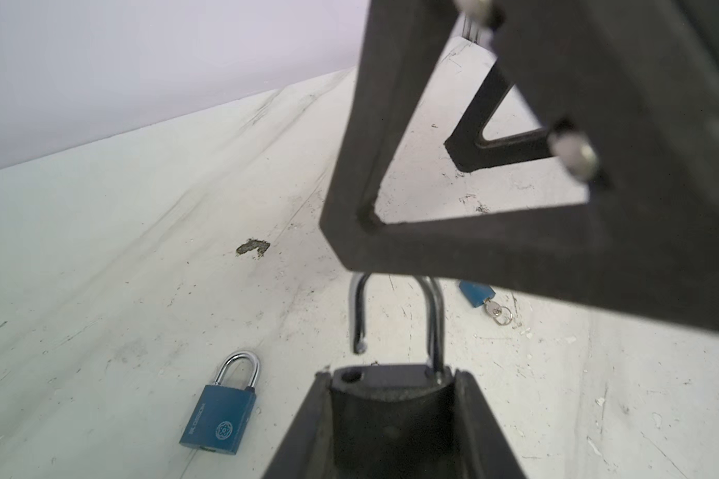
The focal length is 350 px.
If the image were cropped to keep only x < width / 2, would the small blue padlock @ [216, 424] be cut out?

no

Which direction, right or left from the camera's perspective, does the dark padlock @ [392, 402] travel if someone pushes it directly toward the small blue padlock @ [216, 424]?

left

